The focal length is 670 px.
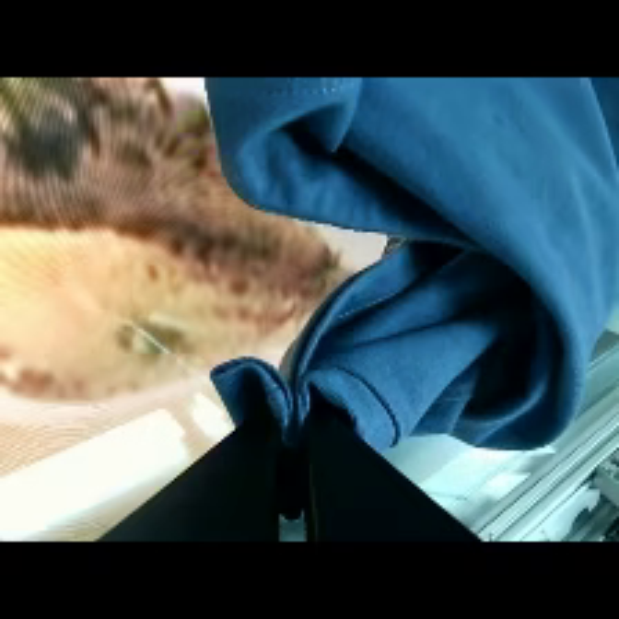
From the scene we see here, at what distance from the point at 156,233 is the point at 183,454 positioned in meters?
0.103

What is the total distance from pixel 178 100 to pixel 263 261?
0.076m

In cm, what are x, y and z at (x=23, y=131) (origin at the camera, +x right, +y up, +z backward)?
(-7.5, 5.4, -18.8)

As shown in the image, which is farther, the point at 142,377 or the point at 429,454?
the point at 429,454

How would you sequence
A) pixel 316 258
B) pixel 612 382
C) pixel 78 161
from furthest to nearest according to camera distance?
pixel 612 382, pixel 316 258, pixel 78 161

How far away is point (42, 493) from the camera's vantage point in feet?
0.803

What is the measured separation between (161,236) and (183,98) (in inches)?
1.86

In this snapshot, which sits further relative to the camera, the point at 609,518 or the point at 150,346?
the point at 609,518

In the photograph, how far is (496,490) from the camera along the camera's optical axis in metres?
0.458

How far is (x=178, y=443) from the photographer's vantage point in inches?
11.02

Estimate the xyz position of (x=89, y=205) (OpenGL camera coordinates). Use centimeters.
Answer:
(-6.3, 3.6, -21.0)

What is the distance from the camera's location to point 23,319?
0.212 meters

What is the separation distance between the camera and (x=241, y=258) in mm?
260

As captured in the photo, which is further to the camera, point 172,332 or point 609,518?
point 609,518

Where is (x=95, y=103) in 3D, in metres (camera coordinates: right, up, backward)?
(-0.058, 0.065, -0.198)

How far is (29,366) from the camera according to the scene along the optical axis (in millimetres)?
220

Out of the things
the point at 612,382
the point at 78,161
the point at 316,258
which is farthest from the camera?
the point at 612,382

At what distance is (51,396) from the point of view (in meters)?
0.230

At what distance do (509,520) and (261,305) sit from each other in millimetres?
292

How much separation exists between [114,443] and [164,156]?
112mm

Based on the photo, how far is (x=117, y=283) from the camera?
0.750ft

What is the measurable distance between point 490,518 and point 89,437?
0.319m

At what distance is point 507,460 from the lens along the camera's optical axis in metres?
0.448
